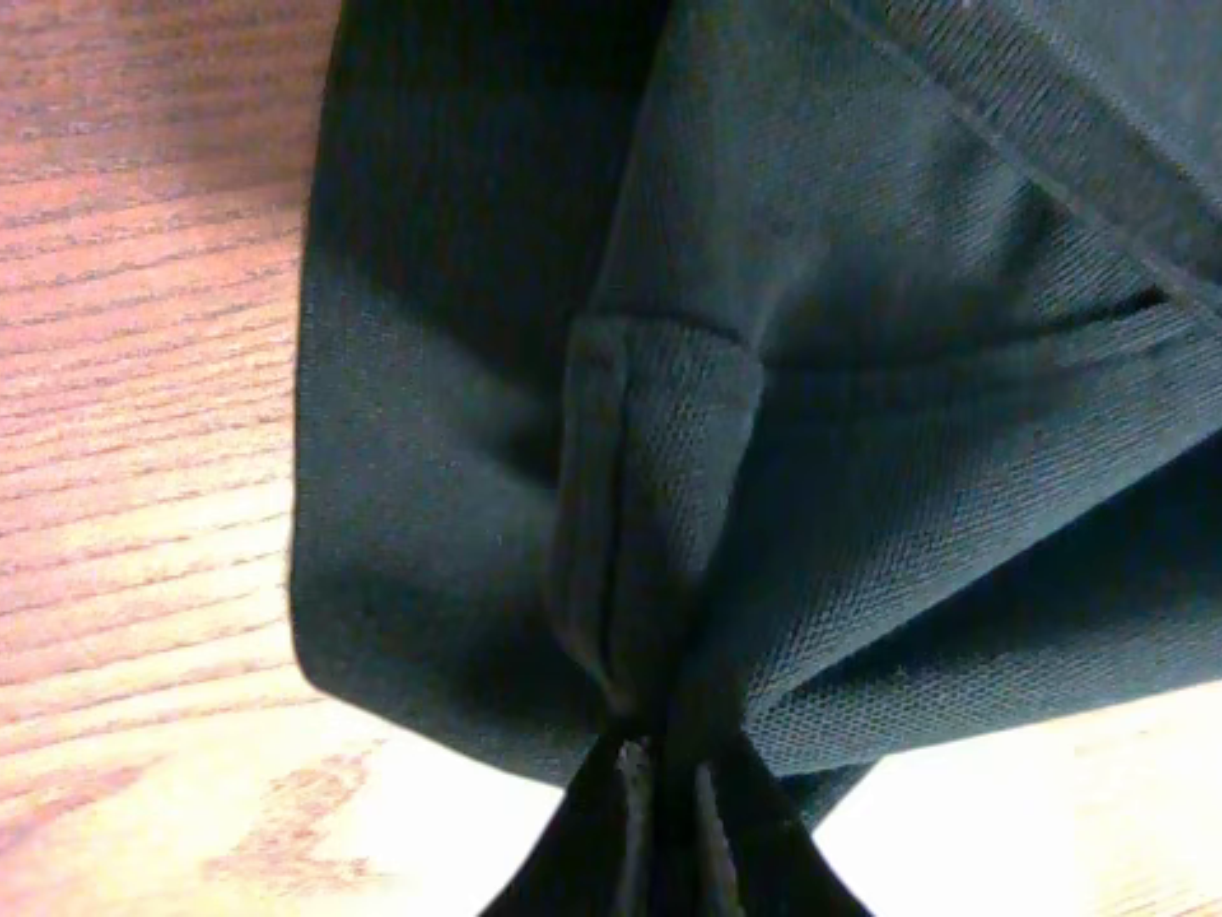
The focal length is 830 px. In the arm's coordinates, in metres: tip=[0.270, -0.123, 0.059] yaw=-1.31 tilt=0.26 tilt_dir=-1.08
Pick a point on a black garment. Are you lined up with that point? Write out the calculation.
Black garment: at (833, 296)
Spot straight below the gripper: (581, 507)
Gap right in the image ≈ 0.046 m
Gap up in the image ≈ 0.038 m
Image right, in the arm's axes = (cos(yaw), sin(yaw)) = (cos(-1.31), sin(-1.31)) = (0.258, -0.966)
Image up, in the arm's axes = (-sin(yaw), cos(yaw)) = (0.966, 0.258)
Move = gap right × image right + gap up × image up = 0.046 × (0.258, -0.966) + 0.038 × (0.966, 0.258) = (0.049, -0.035) m
Goal = tip + move = (0.270, -0.123) + (0.049, -0.035) = (0.319, -0.158) m
Distance to move = √(0.049² + (-0.035)²) = 0.060 m
Lined up (within 0.02 m)? 0.060 ≥ 0.02, so no
